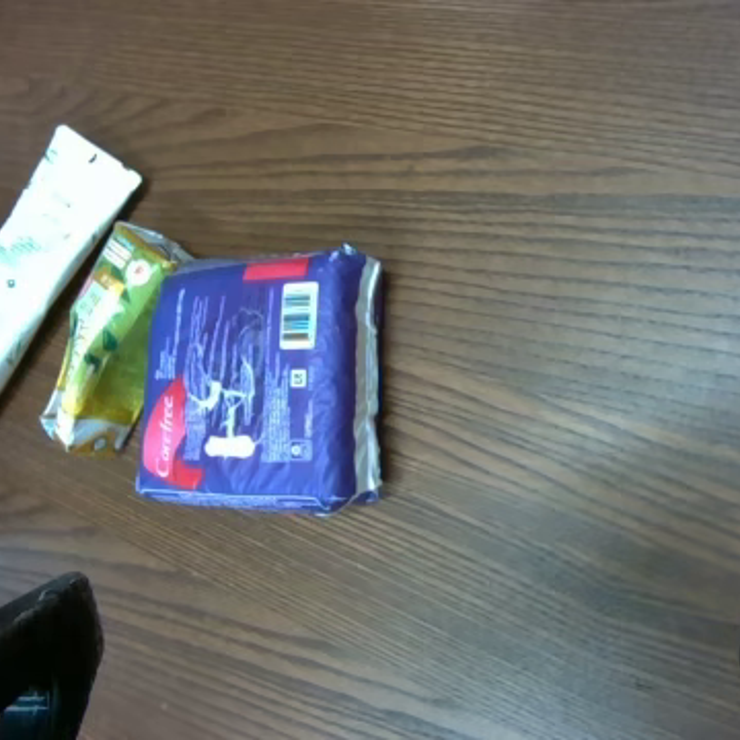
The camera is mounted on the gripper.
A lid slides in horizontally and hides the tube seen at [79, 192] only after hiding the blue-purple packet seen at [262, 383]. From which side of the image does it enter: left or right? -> right
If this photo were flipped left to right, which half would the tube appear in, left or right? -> right
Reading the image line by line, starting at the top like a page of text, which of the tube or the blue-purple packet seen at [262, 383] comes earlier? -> the tube
